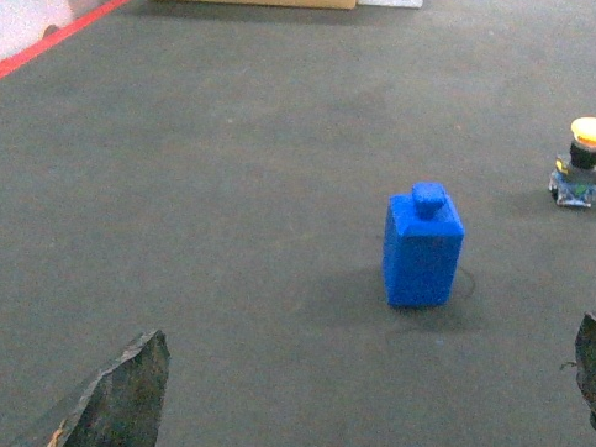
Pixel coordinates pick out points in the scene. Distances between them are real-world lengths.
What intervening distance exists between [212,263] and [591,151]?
1.127 feet

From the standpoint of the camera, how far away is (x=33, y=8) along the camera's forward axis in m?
0.901

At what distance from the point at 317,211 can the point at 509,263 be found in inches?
6.89

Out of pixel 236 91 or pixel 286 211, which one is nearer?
pixel 286 211

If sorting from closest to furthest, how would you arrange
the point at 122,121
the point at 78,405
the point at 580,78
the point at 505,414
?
the point at 78,405 → the point at 505,414 → the point at 122,121 → the point at 580,78

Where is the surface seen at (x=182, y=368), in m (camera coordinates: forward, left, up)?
(0.331, 0.076, -0.096)

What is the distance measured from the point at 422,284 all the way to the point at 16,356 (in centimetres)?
28.2

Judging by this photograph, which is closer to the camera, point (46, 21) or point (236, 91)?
point (236, 91)

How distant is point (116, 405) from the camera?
3.20 inches

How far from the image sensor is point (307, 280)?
393mm

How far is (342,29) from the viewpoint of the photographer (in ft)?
3.099

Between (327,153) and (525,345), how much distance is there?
0.304 meters

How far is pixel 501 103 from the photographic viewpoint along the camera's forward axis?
2.212ft

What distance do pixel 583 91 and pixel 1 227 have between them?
75.0 cm

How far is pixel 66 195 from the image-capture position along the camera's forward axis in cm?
50.1

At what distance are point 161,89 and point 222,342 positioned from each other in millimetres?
480

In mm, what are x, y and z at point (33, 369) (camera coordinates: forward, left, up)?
(335, 173, -97)

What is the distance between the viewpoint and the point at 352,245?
42.8 centimetres

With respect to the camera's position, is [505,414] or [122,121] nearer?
[505,414]

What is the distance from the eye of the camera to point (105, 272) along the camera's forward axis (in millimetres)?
409

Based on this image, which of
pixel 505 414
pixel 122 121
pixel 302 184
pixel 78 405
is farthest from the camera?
pixel 122 121

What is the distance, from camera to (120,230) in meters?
0.454

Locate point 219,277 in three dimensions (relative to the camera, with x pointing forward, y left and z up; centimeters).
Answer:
(40.1, 6.2, -4.3)
